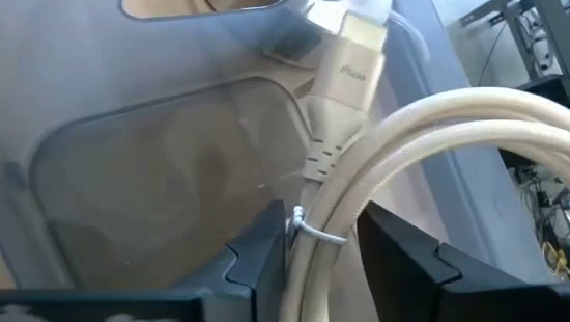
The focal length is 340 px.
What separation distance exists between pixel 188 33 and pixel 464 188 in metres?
0.199

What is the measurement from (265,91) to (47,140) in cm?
9.5

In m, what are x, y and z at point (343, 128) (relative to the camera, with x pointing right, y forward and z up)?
(0.017, 0.099, 0.010)

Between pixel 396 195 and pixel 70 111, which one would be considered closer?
pixel 70 111

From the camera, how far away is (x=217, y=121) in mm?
153

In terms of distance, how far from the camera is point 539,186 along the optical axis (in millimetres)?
2409

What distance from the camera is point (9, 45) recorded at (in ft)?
0.385

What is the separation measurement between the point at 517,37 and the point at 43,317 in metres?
3.162

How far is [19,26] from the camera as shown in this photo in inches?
4.74

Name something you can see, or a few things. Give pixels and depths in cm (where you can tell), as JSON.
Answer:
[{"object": "thin tie", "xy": [314, 234]}, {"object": "translucent grey bin", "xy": [154, 173], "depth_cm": 13.2}, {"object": "beige HDMI cable coil", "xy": [433, 132]}]

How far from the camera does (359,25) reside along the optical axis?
0.332 feet

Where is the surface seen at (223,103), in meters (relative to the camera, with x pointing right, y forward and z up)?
(-0.028, 0.157, 0.027)

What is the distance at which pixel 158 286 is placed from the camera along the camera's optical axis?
124 mm

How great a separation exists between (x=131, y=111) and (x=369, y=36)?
0.093m

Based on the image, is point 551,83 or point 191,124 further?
point 551,83

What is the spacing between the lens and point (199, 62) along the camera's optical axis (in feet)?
0.515

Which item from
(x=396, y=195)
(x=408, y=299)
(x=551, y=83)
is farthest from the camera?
(x=551, y=83)

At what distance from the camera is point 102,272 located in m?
0.115
